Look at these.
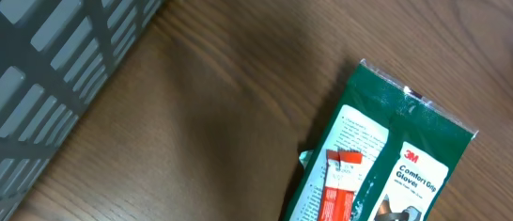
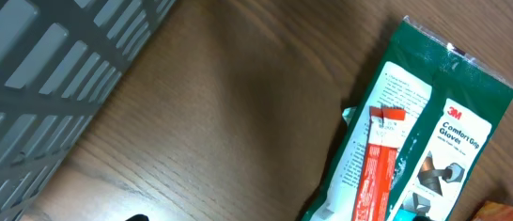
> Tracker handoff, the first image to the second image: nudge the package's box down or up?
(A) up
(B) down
A
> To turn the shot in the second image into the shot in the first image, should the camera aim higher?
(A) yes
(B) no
A
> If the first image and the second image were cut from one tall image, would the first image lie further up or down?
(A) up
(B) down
A
